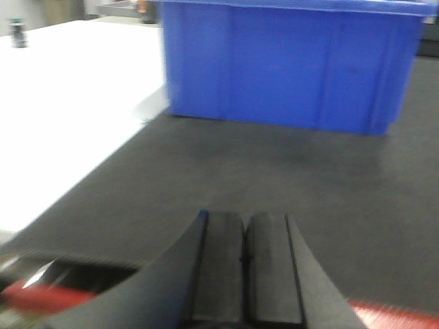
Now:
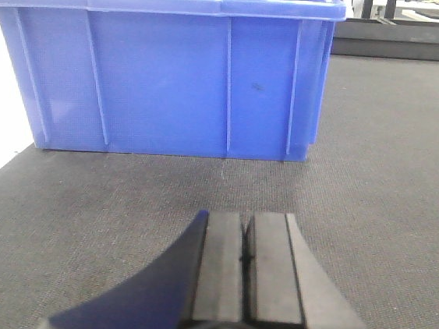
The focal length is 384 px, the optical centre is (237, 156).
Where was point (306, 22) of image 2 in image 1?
[400, 18]
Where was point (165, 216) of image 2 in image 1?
[278, 163]
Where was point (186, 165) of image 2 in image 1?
[287, 132]
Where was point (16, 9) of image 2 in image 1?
[178, 5]
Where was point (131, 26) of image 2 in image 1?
[259, 20]
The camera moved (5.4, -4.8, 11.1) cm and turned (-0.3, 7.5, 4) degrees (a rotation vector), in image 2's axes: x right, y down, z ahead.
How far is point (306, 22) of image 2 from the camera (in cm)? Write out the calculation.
In image 1: (400, 18)
Lens distortion: small
Without the rotation = (400, 18) rotated by (0.3, -7.5, -4) degrees = (334, 13)
Shift in x = 334 - 306 = 28 px
Pixels from centre = 334 - 237 = 97 px
Depth = (focal length · move right - pixels from centre · move ahead) / shift = (384 · 5.4 - 97 · 11.1) / 28 = (2073.6 - 1076.7) / 28 = 996.9 / 28 = 35.6 cm
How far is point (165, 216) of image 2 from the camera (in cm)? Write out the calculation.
In image 1: (278, 163)
Lens distortion: small
Without the rotation = (278, 163) rotated by (0.3, -7.5, -4) degrees = (228, 160)
Shift in x = 228 - 165 = 63 px
Pixels from centre = 228 - 237 = -9 px
Depth = (focal length · move right - pixels from centre · move ahead) / shift = (384 · 5.4 - (-9) · 11.1) / 63 = (2073.6 - (-99.9)) / 63 = 2173.5 / 63 = 34.5 cm
